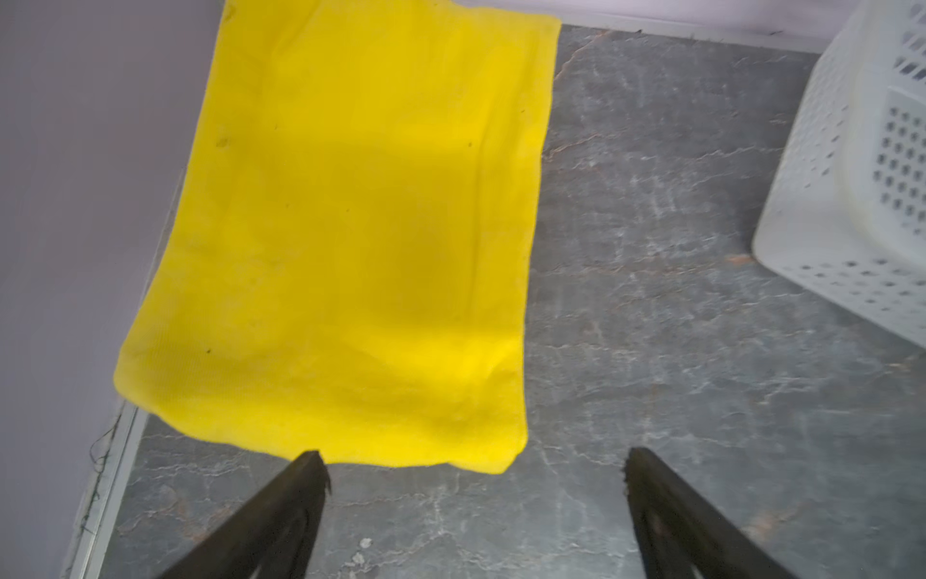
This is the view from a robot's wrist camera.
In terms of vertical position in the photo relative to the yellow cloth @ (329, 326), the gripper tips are further down.
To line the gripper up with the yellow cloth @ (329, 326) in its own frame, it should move 0.085 meters left and 0.026 meters down.
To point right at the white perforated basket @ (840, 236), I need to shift 0.194 meters right and 0.034 meters up.
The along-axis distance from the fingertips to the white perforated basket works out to 0.097 meters.
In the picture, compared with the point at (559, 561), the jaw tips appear higher.
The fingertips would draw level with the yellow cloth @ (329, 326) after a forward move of 0.109 meters.
